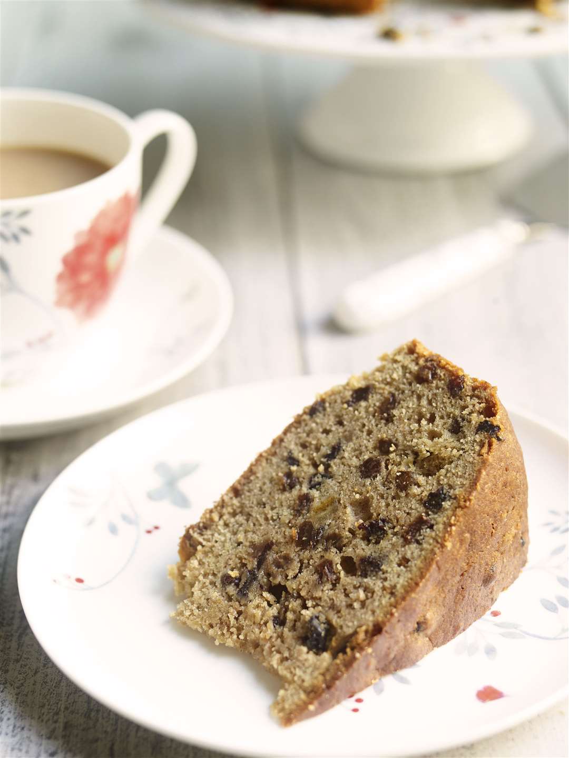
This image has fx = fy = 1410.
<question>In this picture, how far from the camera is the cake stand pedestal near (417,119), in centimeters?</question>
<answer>Around 67.1 cm.</answer>
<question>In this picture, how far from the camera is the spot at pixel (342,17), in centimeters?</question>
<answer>Around 60.9 cm.</answer>
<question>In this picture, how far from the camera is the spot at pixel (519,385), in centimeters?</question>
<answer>Around 54.8 cm.</answer>
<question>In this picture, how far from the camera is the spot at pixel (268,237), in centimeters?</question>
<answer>Around 64.4 cm.</answer>
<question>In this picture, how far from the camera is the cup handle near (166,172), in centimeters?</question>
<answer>Around 56.3 cm.</answer>
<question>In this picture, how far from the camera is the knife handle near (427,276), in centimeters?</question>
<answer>Around 58.4 cm.</answer>
